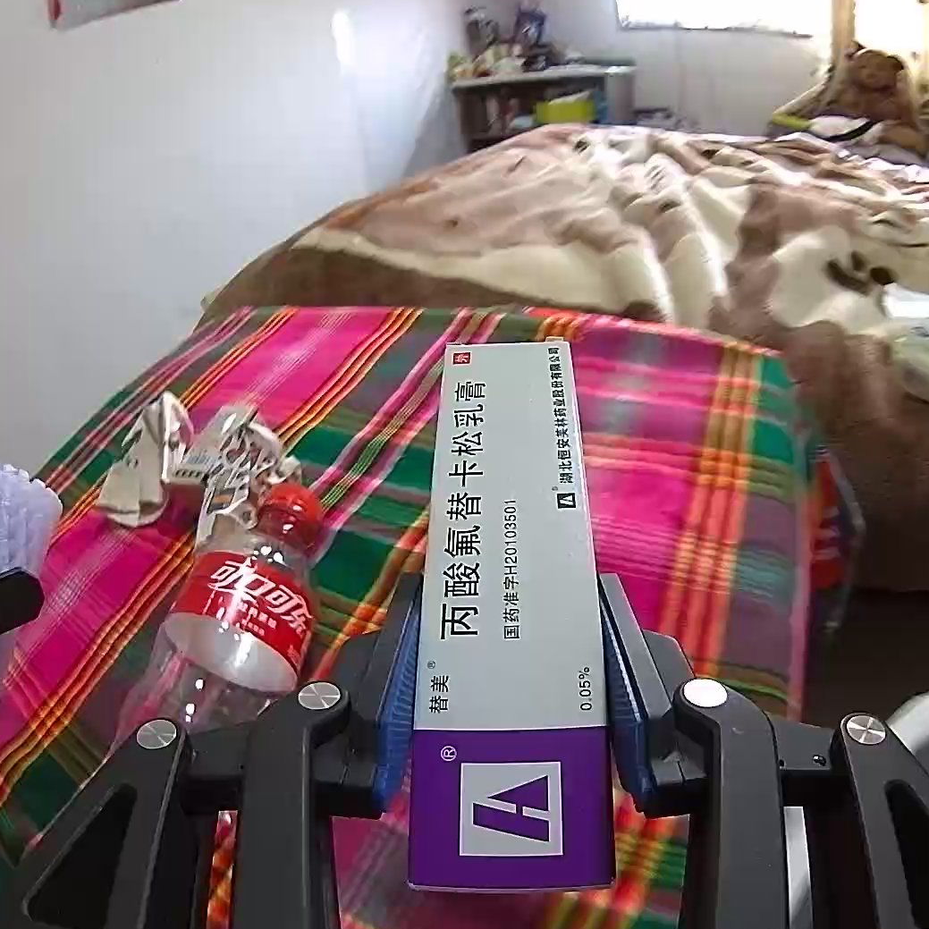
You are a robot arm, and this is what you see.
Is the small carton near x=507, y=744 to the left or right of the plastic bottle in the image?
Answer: right
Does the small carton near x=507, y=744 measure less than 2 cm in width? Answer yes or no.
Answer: no
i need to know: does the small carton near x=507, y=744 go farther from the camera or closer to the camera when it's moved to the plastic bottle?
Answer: farther
